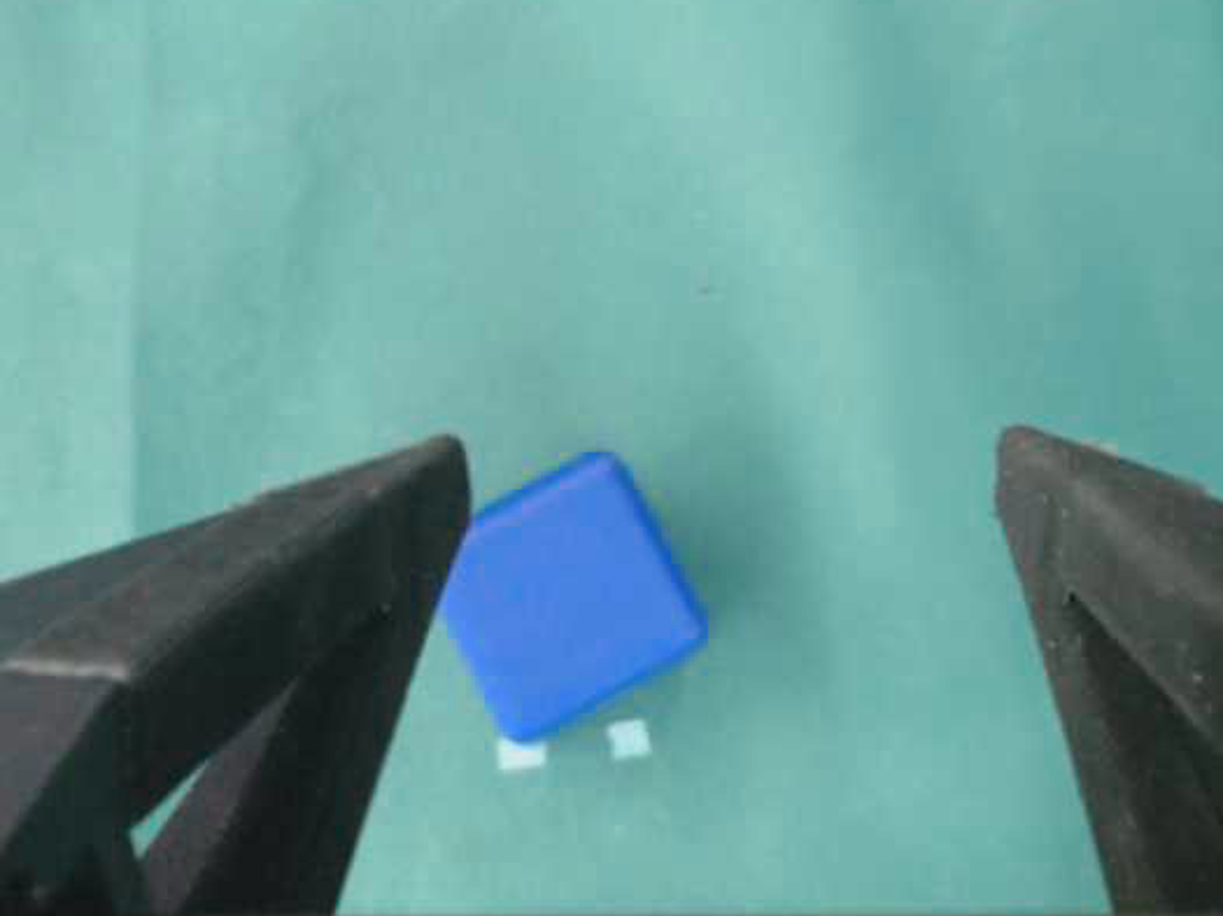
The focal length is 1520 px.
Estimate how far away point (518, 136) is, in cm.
29.9
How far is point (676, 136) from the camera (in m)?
0.30
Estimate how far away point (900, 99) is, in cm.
31.0
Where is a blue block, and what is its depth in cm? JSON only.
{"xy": [567, 604], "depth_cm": 26.3}
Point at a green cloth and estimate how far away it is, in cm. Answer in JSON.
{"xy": [769, 157], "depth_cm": 30.5}
